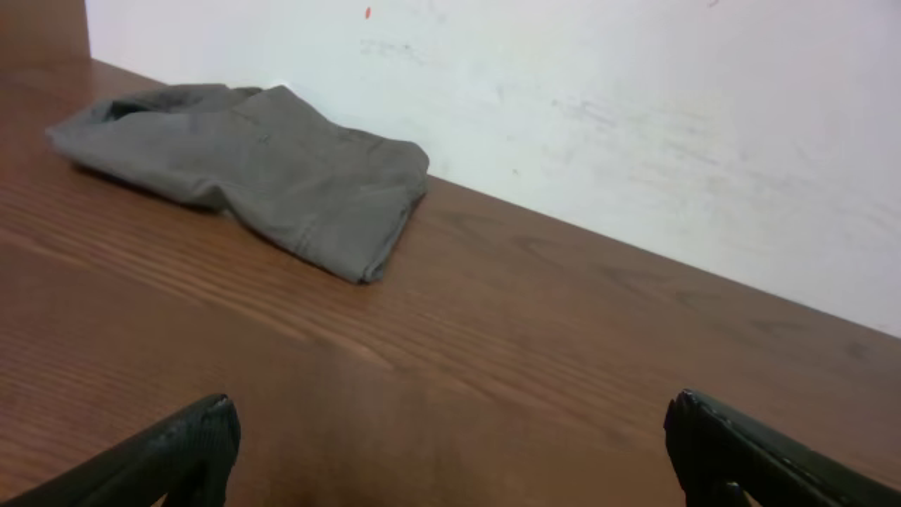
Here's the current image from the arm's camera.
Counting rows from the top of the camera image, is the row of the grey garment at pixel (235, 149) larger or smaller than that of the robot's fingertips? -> smaller
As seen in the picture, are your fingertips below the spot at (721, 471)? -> no
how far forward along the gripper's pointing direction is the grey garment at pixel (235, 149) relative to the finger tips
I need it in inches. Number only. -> 14.0
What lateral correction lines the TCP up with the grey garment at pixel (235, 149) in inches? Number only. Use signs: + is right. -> -8.0
